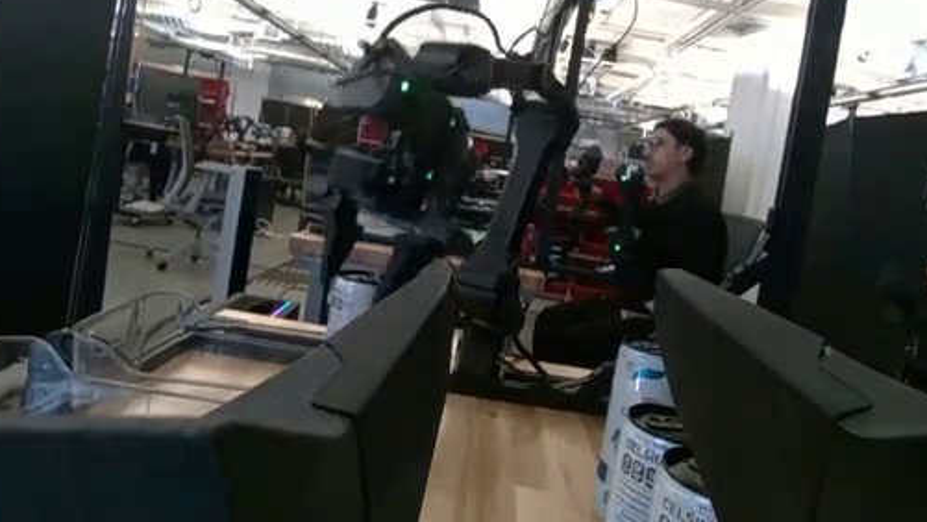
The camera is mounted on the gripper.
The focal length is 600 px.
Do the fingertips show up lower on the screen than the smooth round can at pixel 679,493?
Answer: No.
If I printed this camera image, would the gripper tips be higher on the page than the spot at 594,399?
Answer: Yes.
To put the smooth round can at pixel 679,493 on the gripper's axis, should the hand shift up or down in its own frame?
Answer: Down.
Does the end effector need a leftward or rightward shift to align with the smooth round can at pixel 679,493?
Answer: Right.
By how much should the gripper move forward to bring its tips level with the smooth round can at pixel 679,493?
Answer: 11.7 centimeters.
